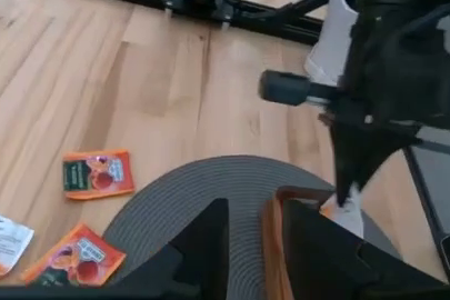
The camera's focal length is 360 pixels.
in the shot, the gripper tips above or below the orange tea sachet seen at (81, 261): above
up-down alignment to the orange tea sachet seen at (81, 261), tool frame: down: 16.1 centimeters
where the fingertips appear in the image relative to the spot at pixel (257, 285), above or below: above
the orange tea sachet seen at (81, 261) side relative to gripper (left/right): left
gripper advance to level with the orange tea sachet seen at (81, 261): 19.4 centimeters
